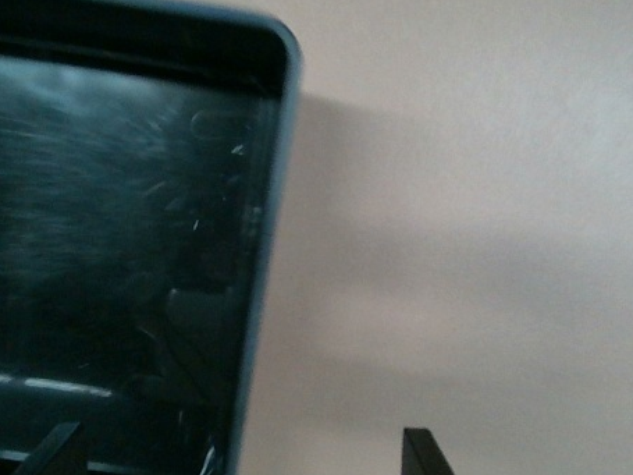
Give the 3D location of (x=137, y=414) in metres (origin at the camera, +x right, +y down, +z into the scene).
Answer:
(-0.097, 0.096, 0.284)

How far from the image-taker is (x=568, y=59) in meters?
0.270

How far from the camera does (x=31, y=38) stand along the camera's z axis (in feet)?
0.775

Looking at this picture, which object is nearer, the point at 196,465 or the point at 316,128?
the point at 316,128

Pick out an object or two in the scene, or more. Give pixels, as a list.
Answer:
- box (265, 227)

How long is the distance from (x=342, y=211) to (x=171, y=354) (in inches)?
4.61

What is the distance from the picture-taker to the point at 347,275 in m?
0.281

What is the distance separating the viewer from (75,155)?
0.844 ft

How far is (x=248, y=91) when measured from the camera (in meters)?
0.258

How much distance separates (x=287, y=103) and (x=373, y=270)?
12.6cm

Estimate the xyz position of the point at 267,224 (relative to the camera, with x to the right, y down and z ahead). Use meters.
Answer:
(-0.020, -0.005, 0.216)

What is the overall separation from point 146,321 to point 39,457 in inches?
6.04

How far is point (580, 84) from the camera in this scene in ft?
0.895

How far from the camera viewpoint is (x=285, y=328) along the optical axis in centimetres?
28.4

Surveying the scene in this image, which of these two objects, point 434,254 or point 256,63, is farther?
point 434,254

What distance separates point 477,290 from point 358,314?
0.064 m

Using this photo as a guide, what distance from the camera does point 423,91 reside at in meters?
0.267

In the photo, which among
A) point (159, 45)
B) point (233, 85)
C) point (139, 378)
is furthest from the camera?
point (139, 378)
